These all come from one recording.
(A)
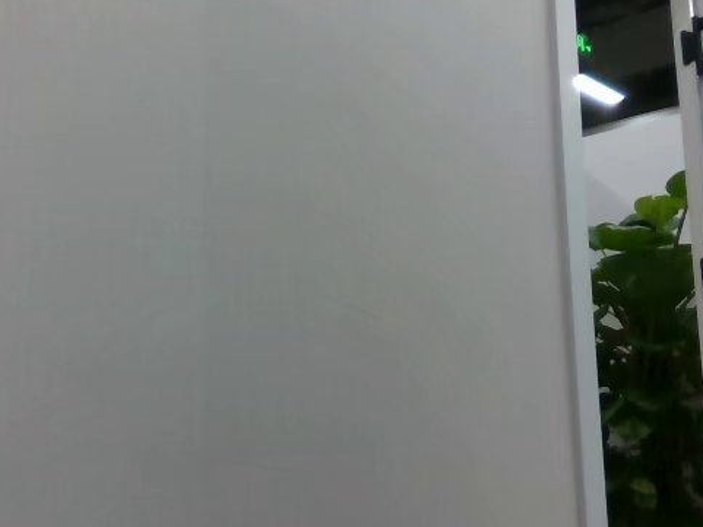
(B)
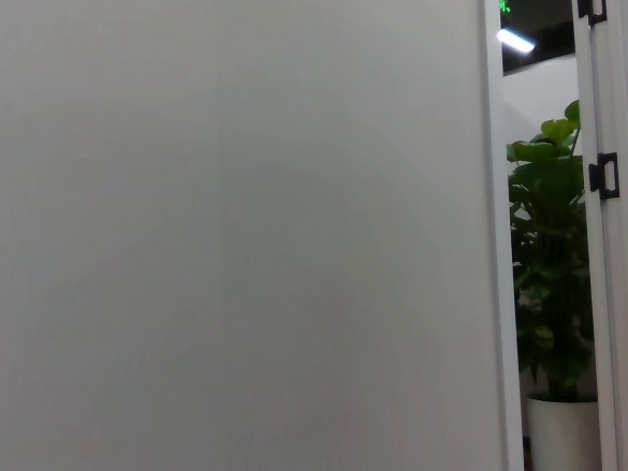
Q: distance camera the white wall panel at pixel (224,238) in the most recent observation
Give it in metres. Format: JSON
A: {"answer_m": 0.681}
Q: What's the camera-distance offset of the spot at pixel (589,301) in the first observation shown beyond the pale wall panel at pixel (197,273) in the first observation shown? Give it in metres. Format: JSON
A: {"answer_m": 0.463}
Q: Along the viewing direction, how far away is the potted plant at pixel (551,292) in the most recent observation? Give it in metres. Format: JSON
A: {"answer_m": 2.554}
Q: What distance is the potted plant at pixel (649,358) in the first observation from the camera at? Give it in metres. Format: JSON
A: {"answer_m": 2.538}
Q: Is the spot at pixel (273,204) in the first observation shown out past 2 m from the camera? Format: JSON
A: {"answer": false}
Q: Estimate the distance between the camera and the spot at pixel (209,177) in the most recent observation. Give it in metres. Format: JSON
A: {"answer_m": 0.670}
